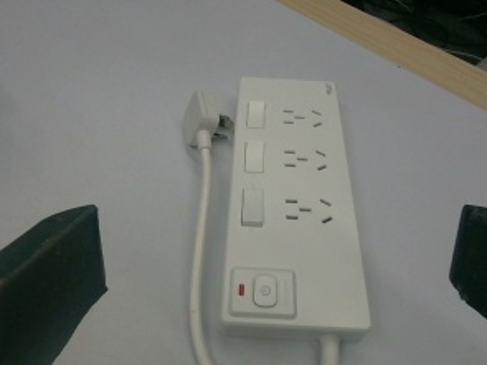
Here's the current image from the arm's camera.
[request] Looking from the camera, where would a wedge on the power strip stop it from drifting sideways into the plug, right or left? Format: JSON
[reply] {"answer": "left"}
[request] Which way in the image would the power strip need to slide to cover the plug, left or right? Format: JSON
[reply] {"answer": "left"}
